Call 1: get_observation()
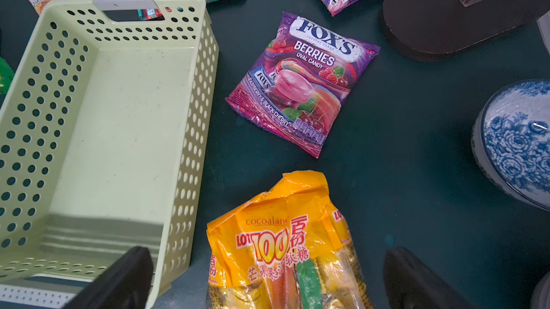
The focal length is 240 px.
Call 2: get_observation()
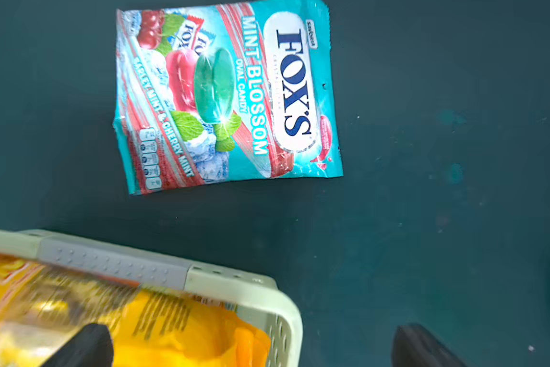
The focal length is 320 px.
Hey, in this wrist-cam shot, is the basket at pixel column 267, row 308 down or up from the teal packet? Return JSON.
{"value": "down"}
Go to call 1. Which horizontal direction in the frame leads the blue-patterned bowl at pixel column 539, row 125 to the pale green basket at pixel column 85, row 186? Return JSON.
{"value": "left"}
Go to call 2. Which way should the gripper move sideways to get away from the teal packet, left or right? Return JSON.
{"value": "right"}
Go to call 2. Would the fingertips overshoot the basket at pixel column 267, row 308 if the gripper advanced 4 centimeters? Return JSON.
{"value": false}
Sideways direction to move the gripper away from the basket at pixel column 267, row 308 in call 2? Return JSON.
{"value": "left"}
